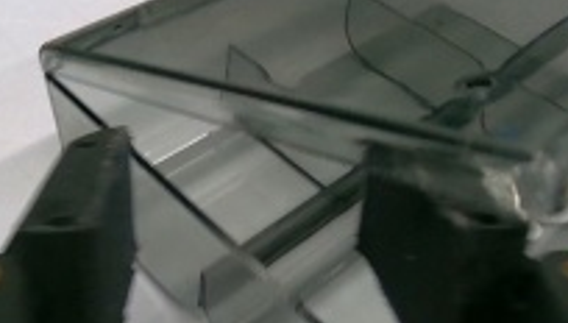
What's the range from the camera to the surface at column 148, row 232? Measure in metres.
~0.141 meters
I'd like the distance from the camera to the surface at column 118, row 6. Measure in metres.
~0.244 meters
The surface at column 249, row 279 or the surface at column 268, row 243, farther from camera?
the surface at column 268, row 243
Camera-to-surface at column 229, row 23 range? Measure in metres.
~0.184 meters
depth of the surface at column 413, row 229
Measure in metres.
~0.089 meters
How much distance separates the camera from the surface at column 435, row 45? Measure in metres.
~0.246 meters
